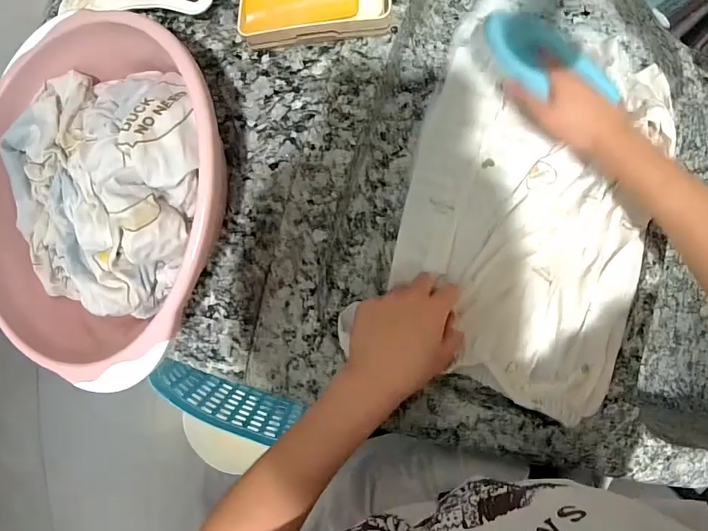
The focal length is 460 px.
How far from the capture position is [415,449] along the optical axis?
0.433 m

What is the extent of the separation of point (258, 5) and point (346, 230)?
214 millimetres

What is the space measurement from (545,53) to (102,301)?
0.408 meters

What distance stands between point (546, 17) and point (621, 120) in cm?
18.4

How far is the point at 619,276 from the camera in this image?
380mm

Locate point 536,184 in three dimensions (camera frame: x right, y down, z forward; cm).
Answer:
(17.1, -7.9, 41.2)

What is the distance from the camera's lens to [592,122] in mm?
335

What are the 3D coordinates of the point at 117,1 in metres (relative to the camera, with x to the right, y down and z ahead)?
(-0.240, -0.248, 0.348)

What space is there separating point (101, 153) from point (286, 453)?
9.99 inches

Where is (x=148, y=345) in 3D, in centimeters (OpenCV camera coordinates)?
(-14.2, 5.2, 28.9)

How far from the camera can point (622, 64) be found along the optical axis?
396 millimetres

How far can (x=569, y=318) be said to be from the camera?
0.383m

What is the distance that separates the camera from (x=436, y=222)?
41.3cm

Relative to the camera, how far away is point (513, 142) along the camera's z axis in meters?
0.419

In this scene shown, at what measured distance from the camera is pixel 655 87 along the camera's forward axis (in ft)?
1.265

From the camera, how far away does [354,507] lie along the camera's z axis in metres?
0.413

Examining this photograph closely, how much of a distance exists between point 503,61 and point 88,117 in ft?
1.164
